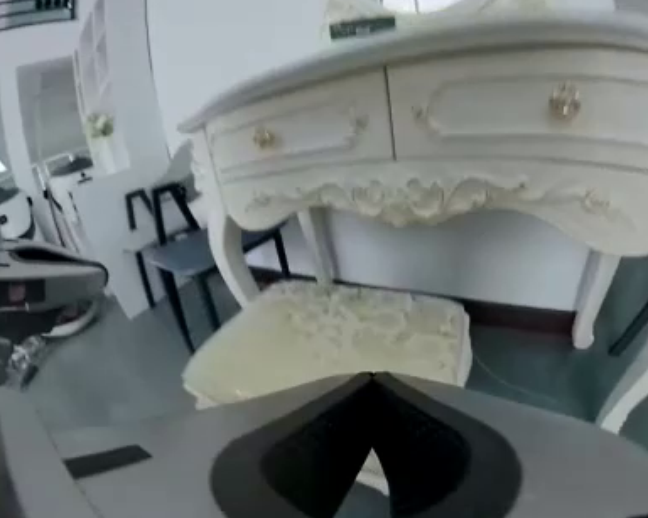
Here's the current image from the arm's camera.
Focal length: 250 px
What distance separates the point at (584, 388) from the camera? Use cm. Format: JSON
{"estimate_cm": 37.8}
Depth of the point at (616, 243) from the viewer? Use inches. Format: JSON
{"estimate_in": 5.9}
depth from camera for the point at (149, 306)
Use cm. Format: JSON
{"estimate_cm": 127.5}
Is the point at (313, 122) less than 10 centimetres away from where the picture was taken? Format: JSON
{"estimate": false}
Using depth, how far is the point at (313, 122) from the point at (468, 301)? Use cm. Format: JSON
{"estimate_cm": 66.9}
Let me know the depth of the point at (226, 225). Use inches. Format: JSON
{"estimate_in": 22.4}
